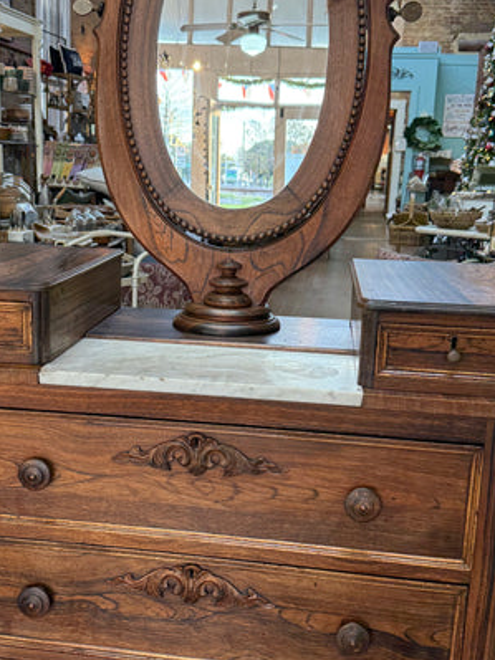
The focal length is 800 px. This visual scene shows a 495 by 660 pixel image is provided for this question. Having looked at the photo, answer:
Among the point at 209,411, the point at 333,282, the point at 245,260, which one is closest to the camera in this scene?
the point at 209,411

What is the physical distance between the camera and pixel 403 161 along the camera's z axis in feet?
51.7

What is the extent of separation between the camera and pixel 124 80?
153 cm

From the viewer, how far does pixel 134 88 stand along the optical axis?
1534 millimetres

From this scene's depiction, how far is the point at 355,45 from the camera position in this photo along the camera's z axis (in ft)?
4.87

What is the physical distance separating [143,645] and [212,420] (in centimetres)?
45

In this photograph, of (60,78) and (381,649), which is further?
(60,78)

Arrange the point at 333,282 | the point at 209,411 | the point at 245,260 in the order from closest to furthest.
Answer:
the point at 209,411
the point at 245,260
the point at 333,282

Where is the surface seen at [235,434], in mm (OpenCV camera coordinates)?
(-20, 174, 1334)

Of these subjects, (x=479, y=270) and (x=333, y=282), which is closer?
(x=479, y=270)

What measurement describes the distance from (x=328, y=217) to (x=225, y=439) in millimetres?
491

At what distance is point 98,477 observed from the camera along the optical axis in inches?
53.9

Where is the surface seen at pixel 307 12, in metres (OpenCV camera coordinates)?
(0.11, -0.60, 1.50)

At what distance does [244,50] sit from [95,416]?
2.54ft

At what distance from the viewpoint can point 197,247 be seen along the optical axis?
1589mm

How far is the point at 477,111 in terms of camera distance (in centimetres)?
1040

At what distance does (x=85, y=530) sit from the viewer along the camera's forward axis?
139 cm

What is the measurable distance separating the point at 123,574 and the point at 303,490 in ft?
1.18

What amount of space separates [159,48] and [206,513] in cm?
88

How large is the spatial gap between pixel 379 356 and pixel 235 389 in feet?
0.77

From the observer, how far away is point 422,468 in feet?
4.31

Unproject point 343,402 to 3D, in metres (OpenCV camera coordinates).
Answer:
(0.15, 0.12, 1.29)

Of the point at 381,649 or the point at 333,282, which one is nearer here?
the point at 381,649
